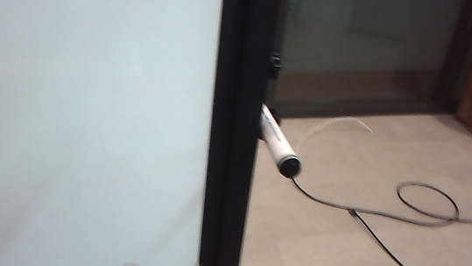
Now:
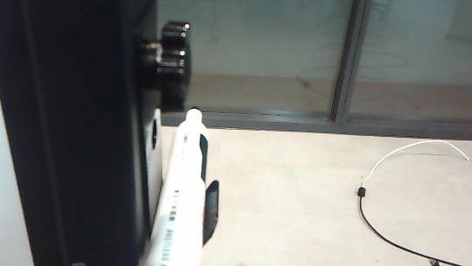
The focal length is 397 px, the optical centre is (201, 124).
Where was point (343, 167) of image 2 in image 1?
hidden
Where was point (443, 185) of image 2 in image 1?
[353, 153]
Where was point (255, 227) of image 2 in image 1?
hidden
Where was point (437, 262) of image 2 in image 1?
[354, 211]
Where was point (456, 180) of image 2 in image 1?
[363, 148]
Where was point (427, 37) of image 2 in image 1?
[333, 32]
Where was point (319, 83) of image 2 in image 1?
hidden
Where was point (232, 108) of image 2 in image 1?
hidden
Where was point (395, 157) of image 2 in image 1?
[315, 134]
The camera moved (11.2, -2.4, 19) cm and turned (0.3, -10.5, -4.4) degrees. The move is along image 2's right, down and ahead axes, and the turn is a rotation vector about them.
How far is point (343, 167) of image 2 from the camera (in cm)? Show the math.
Same point in image 1: hidden, so can't triangulate
Depth by eye ≈ 169.1 cm
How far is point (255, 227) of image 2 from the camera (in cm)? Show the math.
Same point in image 1: hidden, so can't triangulate
Depth by eye ≈ 132.6 cm
